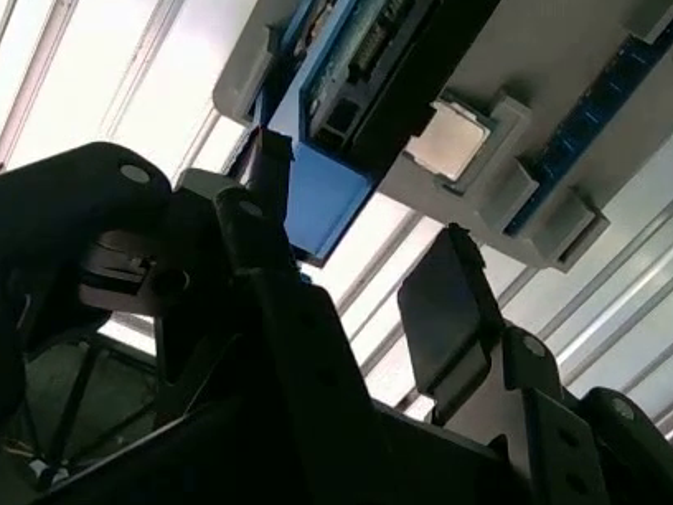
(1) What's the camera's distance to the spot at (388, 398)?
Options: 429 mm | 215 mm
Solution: 429 mm
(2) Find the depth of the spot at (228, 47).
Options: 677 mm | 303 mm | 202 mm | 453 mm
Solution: 303 mm
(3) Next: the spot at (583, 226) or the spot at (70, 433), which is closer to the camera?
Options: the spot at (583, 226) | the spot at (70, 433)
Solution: the spot at (583, 226)
